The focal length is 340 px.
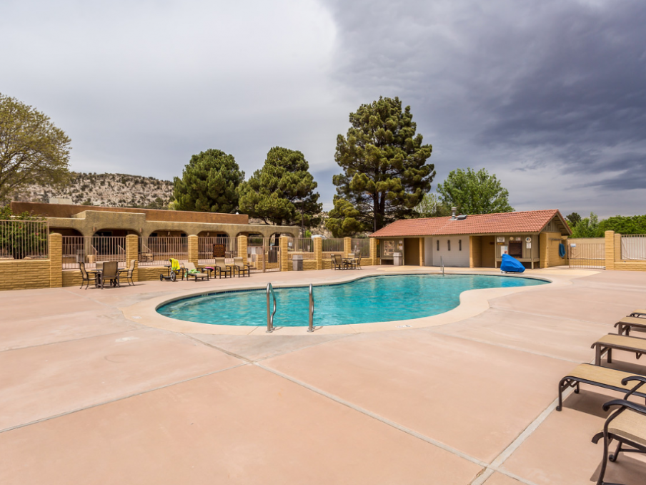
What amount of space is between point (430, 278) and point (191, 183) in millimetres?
37693

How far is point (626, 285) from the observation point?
502 inches

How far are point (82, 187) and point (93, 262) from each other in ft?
231

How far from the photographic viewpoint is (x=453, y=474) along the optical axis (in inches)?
92.1

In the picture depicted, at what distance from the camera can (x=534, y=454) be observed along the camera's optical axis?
2.57 metres

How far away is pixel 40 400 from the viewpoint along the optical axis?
3.61 m

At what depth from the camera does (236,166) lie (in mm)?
50704

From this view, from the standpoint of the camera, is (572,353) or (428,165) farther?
(428,165)

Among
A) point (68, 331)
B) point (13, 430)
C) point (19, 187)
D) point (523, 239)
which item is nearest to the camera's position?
point (13, 430)

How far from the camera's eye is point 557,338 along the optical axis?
5.73 m

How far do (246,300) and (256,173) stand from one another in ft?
124

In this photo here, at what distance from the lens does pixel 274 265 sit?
23077mm

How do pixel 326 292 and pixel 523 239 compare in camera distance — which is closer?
pixel 326 292

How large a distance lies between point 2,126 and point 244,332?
1405 inches

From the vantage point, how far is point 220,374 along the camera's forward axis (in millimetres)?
4265

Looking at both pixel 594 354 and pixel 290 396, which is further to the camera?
pixel 594 354

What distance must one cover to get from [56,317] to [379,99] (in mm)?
35618

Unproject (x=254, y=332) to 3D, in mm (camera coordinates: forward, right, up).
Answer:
(6332, -1252, -1660)

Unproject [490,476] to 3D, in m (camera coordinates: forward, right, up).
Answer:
(2.33, 1.14, -1.58)

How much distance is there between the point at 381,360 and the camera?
472 cm

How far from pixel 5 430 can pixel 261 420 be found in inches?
87.1

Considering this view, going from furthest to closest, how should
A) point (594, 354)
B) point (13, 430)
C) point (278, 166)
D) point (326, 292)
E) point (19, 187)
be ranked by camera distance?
point (278, 166) → point (19, 187) → point (326, 292) → point (594, 354) → point (13, 430)

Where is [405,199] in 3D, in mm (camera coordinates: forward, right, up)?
(34958, 8422, 4412)
